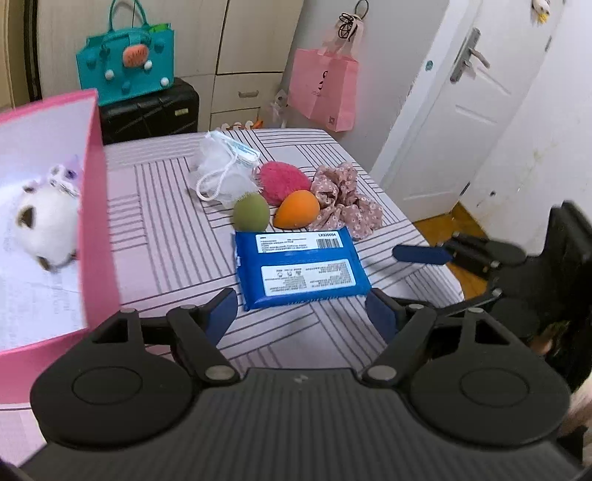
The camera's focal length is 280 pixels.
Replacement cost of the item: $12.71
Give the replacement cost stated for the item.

$12.71

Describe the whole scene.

A black gripper reaches over a table with a striped surface, where a blue package lies near a face mask, a scrunchie and some small colorful rounded items. A pink-edged box with a white spotted object inside stands on the left. Behind the table are a teal bag on a black case, a hanging pink bag and a white door.

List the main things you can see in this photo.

There is a blue package with white labels, a white face mask, a scrunchie, small green, orange and pink rounded objects, a pink-edged box, a teal bag, a pink bag and a white door.

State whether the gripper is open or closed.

The gripper is open.

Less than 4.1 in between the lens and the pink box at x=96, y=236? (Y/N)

N

